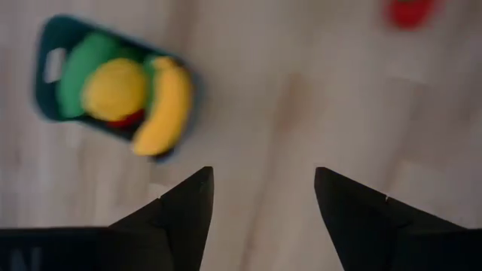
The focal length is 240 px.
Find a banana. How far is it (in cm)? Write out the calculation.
Pixel: (163, 105)
Opposite edges: (155, 156), (176, 62)
Apparent span = √((176 − 155)² + (156 − 62)²) = 96 px
Physical span ≈ 8.8 cm
Depth = focal length × physical span / apparent span = 240 × 8.8 / 96 = 22.0 cm
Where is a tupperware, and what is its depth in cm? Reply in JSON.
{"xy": [50, 90], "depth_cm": 24.3}
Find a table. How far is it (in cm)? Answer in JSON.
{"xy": [263, 196], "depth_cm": 28.8}
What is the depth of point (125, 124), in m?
0.24
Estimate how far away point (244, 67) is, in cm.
25.7
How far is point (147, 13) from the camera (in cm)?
25.7
